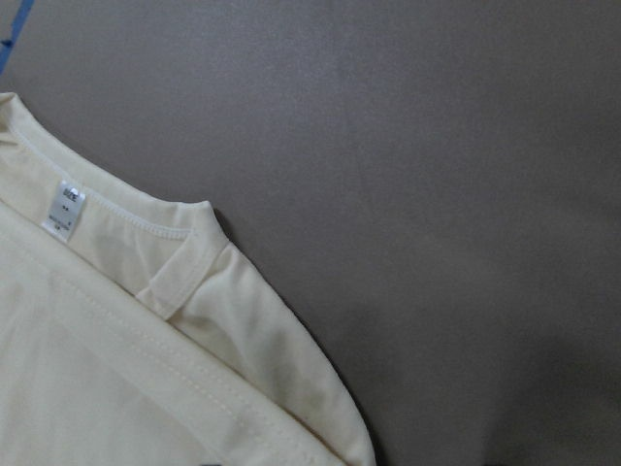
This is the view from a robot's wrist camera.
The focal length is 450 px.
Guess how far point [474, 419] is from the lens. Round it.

Measured from the camera, point [474, 419] is 14 centimetres away.

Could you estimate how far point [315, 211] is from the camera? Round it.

The camera sees point [315, 211] at a depth of 17 centimetres.

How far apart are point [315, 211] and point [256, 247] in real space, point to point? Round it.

A straight line from point [315, 211] to point [256, 247] would be 3 centimetres long.

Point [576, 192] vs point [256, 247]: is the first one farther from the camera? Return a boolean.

false

